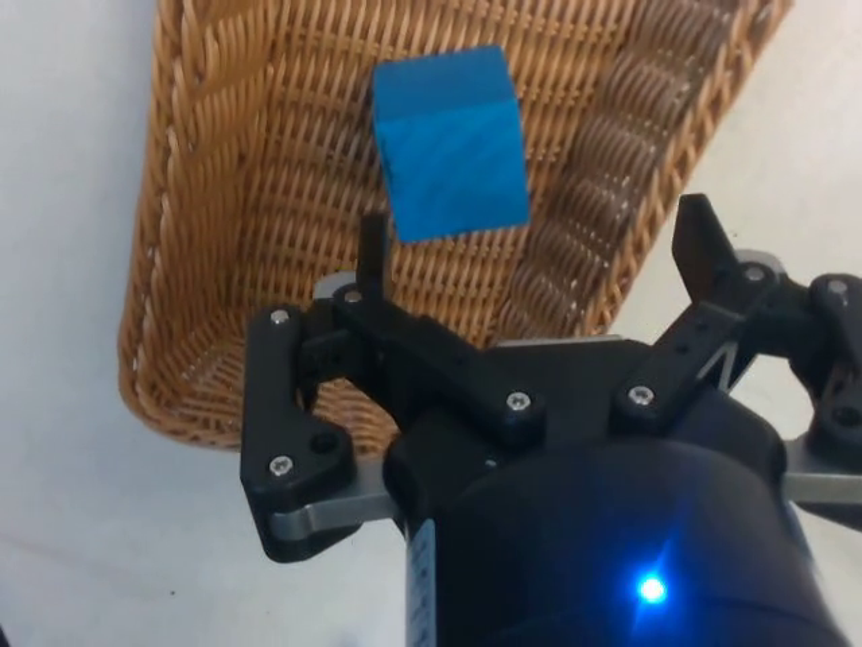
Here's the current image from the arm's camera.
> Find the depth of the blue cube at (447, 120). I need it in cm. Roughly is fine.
27 cm.
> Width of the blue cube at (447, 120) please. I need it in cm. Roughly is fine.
roughly 5 cm
